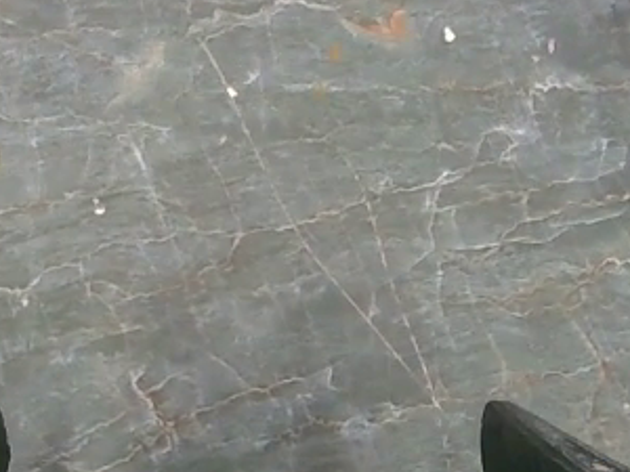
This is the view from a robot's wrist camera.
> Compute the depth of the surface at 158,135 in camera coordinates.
Around 0.230 metres.
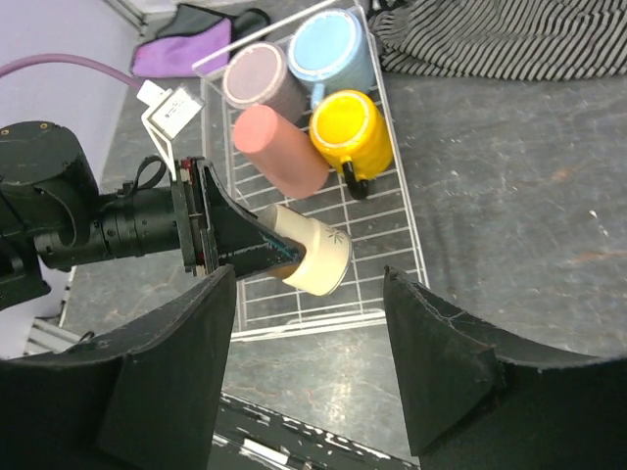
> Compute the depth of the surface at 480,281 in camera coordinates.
Around 0.461 metres.
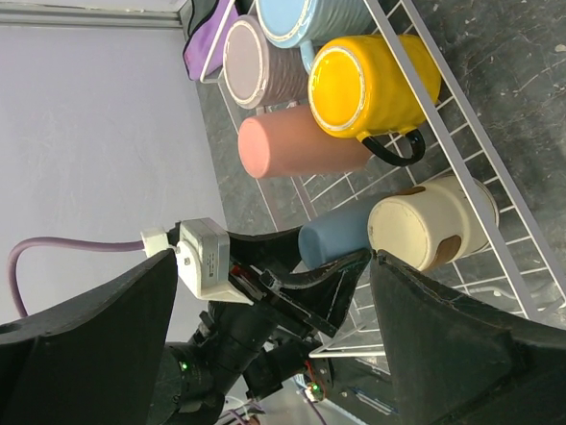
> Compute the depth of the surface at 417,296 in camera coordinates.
Around 0.101 metres.
